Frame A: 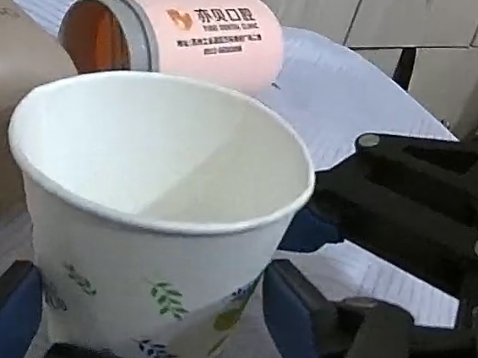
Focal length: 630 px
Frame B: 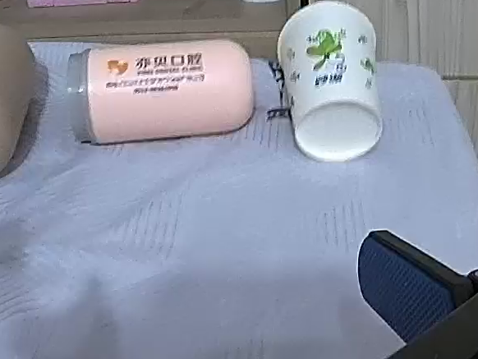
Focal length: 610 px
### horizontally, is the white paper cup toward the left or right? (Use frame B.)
Right

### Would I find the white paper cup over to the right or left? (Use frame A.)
Left

